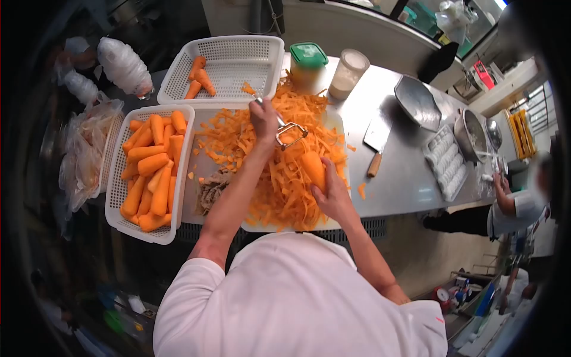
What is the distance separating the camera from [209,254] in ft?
0.86

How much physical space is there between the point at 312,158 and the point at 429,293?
2523 mm

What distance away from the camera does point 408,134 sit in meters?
0.66

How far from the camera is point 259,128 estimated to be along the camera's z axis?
0.38 meters

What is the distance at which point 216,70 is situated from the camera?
2.184ft

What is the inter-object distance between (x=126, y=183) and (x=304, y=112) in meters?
0.70

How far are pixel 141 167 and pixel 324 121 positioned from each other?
0.60 m

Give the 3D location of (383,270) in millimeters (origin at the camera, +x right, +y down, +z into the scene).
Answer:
(220, 207, 330)

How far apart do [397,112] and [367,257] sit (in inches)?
24.95

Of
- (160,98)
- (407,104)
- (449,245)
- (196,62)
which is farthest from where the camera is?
(449,245)

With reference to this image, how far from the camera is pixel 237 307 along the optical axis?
0.552 feet

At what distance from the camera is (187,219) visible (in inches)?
22.13

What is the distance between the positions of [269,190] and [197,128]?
358 millimetres

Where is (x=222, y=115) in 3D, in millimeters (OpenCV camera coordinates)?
(-226, -228, 607)

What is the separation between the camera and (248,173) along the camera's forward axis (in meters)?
0.37

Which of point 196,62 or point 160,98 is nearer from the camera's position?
point 160,98

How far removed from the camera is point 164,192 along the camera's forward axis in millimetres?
431

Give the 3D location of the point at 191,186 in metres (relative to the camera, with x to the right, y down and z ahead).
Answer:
(-0.318, 0.028, 0.559)

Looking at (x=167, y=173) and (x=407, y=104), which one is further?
(x=407, y=104)

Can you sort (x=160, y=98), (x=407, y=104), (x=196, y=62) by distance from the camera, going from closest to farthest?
(x=160, y=98) → (x=196, y=62) → (x=407, y=104)

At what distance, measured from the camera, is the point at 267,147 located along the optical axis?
382mm

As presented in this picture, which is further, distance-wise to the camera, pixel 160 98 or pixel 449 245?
pixel 449 245

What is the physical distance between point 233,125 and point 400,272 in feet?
6.50
